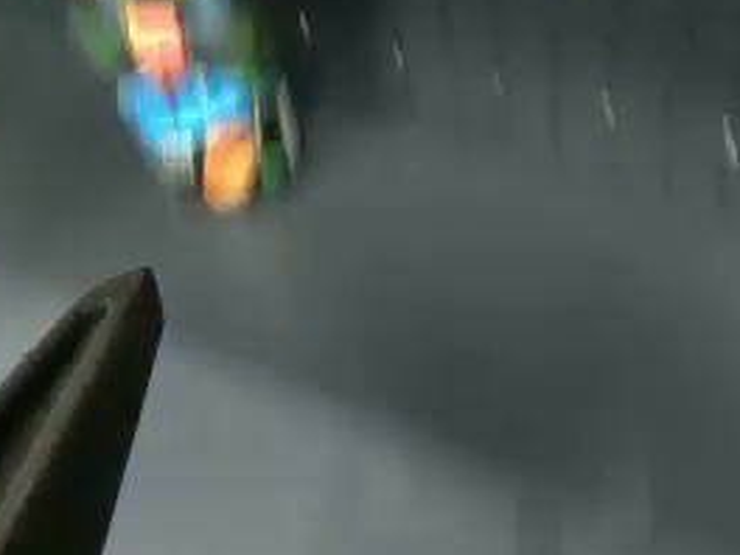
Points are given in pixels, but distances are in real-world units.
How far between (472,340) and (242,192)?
4.86 inches

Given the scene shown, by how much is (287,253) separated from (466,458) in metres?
0.136

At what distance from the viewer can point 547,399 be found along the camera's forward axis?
35.5 centimetres

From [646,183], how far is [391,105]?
5.18 inches

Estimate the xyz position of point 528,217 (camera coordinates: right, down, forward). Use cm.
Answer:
(7.4, -2.7, 41.7)

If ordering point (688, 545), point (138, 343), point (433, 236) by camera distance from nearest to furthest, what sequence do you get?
point (138, 343) < point (688, 545) < point (433, 236)

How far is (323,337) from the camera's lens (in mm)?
394

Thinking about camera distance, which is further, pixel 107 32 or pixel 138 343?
pixel 107 32

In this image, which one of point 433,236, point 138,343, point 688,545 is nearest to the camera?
point 138,343

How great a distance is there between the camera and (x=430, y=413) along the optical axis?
36.1cm

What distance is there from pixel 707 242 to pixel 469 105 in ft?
0.428

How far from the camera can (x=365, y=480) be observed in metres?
0.346

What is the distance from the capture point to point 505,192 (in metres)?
0.427

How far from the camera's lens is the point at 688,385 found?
0.347m

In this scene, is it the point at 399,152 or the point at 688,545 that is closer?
the point at 688,545

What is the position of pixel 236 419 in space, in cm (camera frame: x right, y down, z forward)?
(-5.3, 5.8, 37.5)

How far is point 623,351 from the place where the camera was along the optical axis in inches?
14.31

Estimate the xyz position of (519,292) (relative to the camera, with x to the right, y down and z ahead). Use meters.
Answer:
(0.066, 0.007, 0.392)

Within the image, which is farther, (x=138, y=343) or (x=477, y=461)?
(x=477, y=461)

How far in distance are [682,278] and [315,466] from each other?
0.174 m

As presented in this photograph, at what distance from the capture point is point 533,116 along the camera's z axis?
0.429 metres

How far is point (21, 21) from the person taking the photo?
0.528m

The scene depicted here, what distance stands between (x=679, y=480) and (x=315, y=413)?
145 mm
